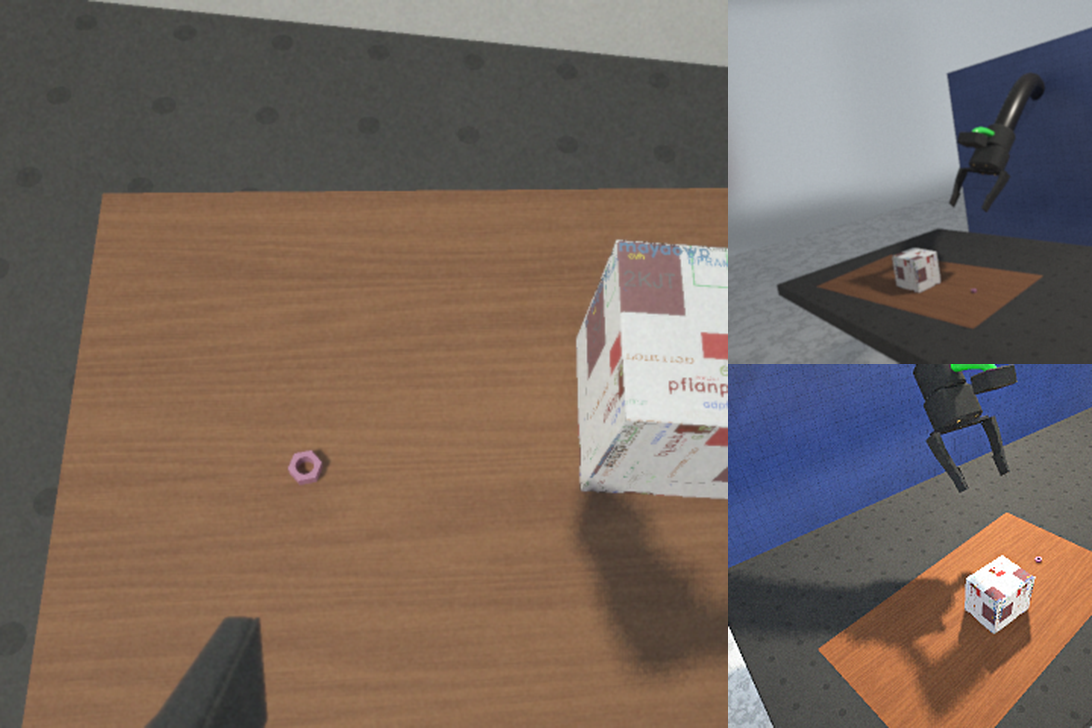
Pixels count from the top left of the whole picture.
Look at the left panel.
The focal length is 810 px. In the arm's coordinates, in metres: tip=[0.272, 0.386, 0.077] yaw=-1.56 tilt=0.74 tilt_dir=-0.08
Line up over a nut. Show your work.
Nut: pixel (299, 461)
Spot straight below the gripper: (475, 718)
Error right in the picture ~ -0.062 m
Error up in the picture ~ 0.078 m
Picture right, in the arm's axes = (cos(yaw), sin(yaw)) = (cos(-1.56), sin(-1.56)) = (0.011, -1.000)
Picture up, in the arm's axes = (-sin(yaw), cos(yaw)) = (1.000, 0.011)
Move = error right * picture right + error up * picture up = -0.062 * (0.011, -1.000) + 0.078 * (1.000, 0.011) = (0.077, 0.063) m
New position = tip + move = (0.272, 0.386) + (0.077, 0.063) = (0.349, 0.449) m
Distance to move = sqrt(0.077**2 + 0.063**2) = 0.099 m
Lined up before the move (within 0.02 m)? 0.099 >= 0.02, so no
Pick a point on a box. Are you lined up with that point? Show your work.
Box: pixel (719, 373)
Spot straight below the gripper: (475, 718)
Error right in the picture ~ 0.062 m
Error up in the picture ~ 0.087 m
Picture right, in the arm's axes = (cos(yaw), sin(yaw)) = (cos(-1.56), sin(-1.56)) = (0.011, -1.000)
Picture up, in the arm's axes = (-sin(yaw), cos(yaw)) = (1.000, 0.011)
Move = error right * picture right + error up * picture up = 0.062 * (0.011, -1.000) + 0.087 * (1.000, 0.011) = (0.088, -0.061) m
New position = tip + move = (0.272, 0.386) + (0.088, -0.061) = (0.360, 0.325) m
Distance to move = sqrt(0.088**2 + (-0.061)**2) = 0.107 m
Lined up (within 0.02 m)? 0.107 >= 0.02, so no
